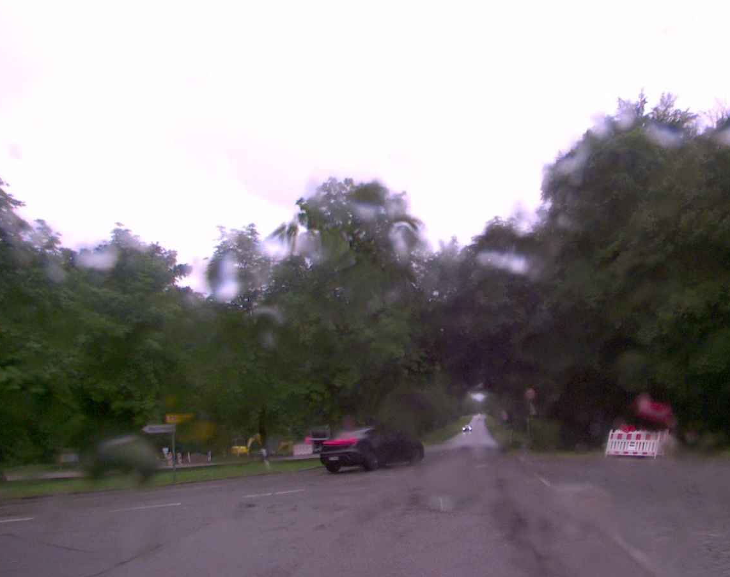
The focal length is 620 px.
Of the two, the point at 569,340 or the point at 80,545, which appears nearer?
the point at 80,545

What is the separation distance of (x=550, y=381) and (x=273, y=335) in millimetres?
19284

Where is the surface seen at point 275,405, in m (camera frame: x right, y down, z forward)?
(-4.87, 6.53, 35.82)

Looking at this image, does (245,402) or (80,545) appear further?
(245,402)

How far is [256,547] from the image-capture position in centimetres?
822

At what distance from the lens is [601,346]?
38.3m

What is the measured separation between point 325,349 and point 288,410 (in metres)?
5.04

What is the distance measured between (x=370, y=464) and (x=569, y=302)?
1581cm

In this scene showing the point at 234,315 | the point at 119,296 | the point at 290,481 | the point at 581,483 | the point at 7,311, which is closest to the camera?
the point at 581,483

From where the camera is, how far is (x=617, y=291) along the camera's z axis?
105 feet

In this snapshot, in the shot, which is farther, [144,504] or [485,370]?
[485,370]

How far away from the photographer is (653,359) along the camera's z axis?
99.1ft

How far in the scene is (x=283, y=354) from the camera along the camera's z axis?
3709 cm

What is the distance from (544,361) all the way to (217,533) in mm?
27335

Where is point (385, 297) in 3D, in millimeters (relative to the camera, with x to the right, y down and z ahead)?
(1449, 553, 37863)

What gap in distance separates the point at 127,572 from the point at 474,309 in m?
27.6

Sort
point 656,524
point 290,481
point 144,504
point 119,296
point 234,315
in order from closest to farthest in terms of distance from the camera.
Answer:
point 656,524
point 144,504
point 290,481
point 119,296
point 234,315

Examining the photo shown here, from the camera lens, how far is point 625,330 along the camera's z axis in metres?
31.6

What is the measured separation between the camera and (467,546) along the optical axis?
6927mm

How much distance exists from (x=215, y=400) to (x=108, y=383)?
25.2 feet

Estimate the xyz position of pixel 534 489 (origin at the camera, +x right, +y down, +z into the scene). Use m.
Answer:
(3.67, 4.22, 12.56)

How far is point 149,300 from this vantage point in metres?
33.7

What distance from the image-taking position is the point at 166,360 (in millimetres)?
36560
